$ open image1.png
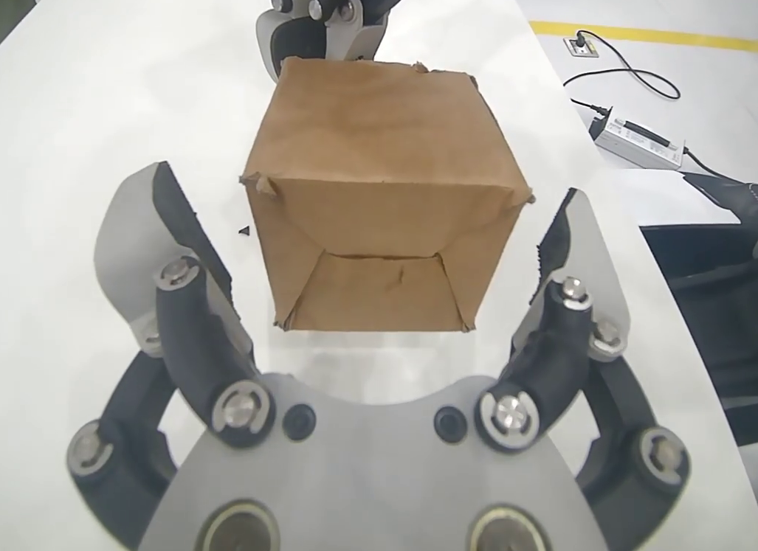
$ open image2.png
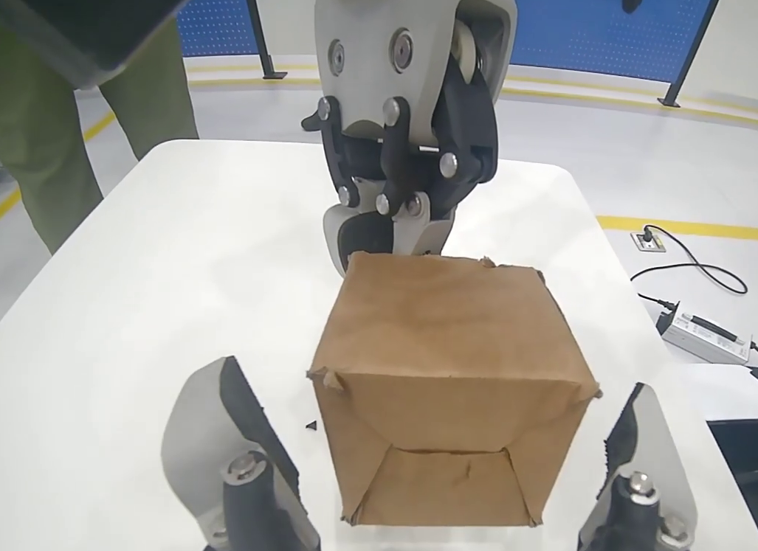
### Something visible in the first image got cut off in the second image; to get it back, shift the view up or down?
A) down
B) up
A) down

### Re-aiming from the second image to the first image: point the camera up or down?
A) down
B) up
A) down

